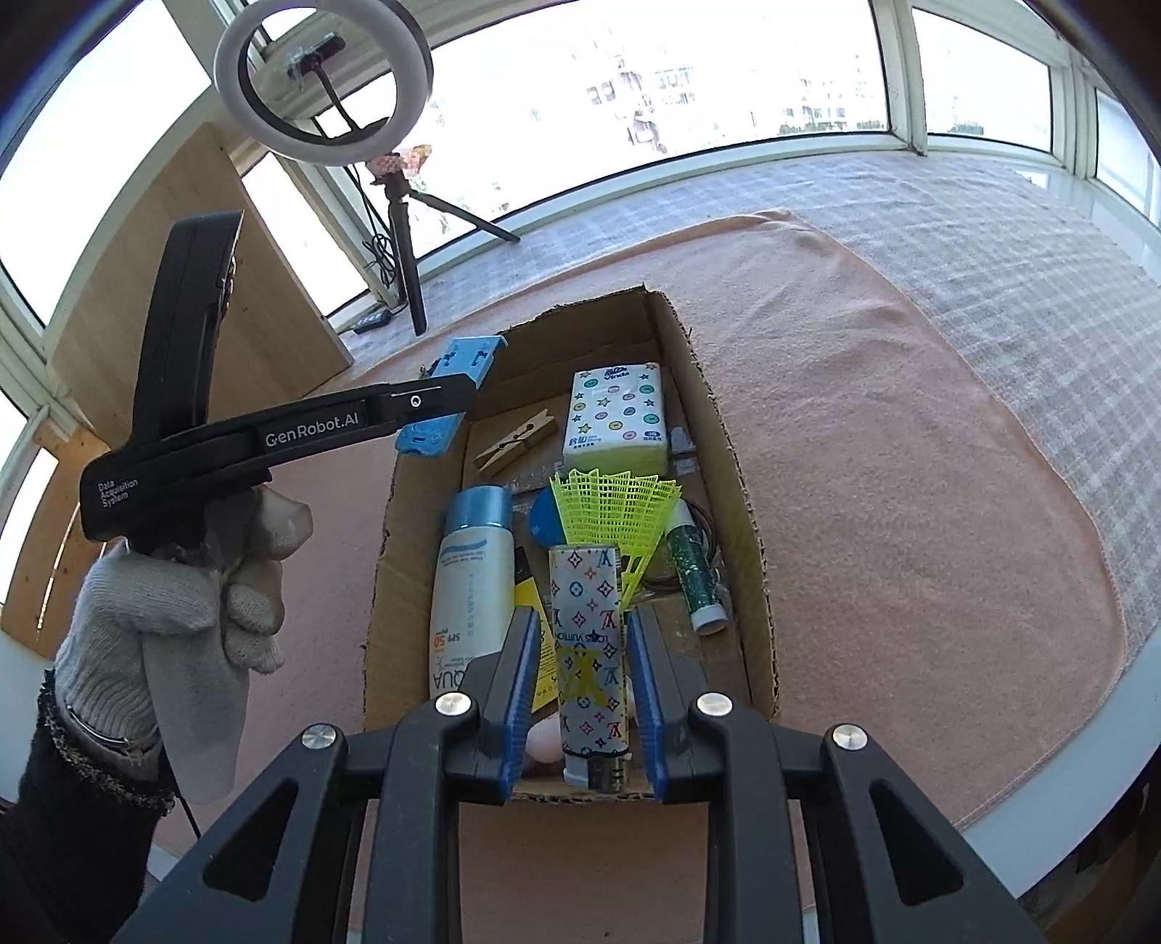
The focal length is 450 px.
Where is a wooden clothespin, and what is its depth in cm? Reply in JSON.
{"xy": [542, 424], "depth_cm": 28.3}
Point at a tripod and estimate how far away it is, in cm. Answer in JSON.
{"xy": [389, 168], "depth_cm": 34.4}
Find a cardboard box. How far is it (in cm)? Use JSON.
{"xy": [635, 326], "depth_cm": 27.4}
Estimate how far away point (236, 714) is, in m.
0.14
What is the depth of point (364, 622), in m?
0.28
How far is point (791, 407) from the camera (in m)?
0.25
